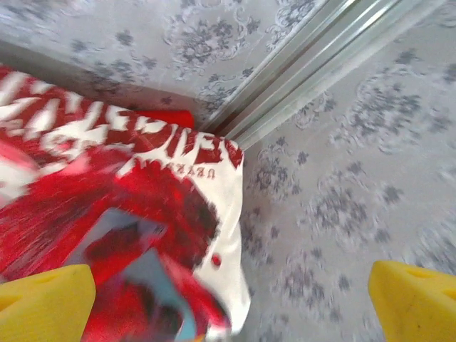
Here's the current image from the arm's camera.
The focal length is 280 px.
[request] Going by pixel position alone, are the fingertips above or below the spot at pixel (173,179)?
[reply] In the frame, the fingertips are below the spot at pixel (173,179).
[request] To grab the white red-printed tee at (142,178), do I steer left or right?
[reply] Left, that's it.
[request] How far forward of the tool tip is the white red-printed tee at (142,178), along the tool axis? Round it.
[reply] Approximately 5 inches.
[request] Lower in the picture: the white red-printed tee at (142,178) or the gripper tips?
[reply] The gripper tips are lower in the picture.
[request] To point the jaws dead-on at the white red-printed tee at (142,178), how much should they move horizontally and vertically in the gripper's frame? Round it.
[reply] The gripper should go 3 inches to the left and 1 inch down.
